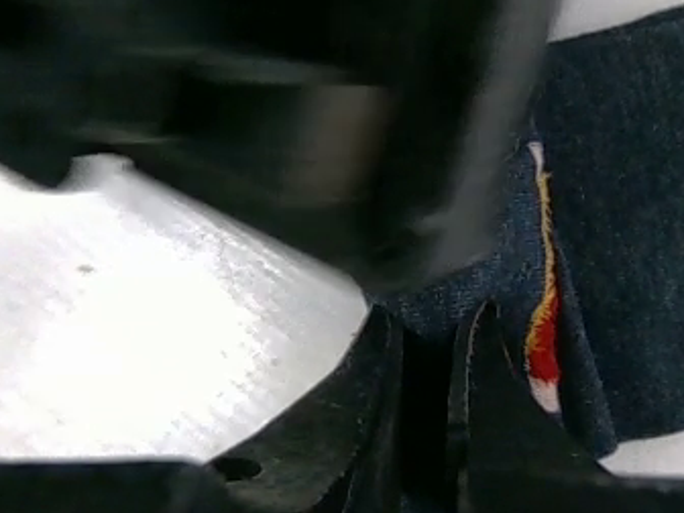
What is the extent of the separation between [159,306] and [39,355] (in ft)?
0.084

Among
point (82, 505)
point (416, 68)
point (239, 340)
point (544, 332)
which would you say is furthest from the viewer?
point (239, 340)

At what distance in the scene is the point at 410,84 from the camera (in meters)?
0.063

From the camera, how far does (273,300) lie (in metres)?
0.166

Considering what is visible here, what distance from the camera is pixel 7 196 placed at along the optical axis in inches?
6.74

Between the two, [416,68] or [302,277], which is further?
[302,277]

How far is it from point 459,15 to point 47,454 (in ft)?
0.467

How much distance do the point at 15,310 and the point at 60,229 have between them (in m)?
0.018

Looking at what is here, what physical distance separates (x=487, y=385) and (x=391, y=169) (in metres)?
0.044

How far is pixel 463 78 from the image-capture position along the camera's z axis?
61 millimetres

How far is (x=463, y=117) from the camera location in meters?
0.062

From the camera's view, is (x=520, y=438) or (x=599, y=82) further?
(x=599, y=82)

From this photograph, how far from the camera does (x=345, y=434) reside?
8.7 centimetres

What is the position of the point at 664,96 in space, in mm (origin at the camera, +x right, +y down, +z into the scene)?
(64, -32, 152)

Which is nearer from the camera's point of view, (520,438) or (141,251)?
(520,438)

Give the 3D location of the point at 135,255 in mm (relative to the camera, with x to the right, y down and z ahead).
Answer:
(-41, 0, 169)

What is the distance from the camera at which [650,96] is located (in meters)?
0.152

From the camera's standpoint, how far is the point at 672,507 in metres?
0.031

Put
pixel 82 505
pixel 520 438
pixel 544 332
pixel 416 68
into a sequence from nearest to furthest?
1. pixel 82 505
2. pixel 416 68
3. pixel 520 438
4. pixel 544 332

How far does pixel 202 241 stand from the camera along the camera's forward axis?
0.167 metres

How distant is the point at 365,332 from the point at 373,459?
4.4 cm

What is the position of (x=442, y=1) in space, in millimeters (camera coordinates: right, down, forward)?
(8, -19, 60)

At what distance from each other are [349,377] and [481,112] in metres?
0.053
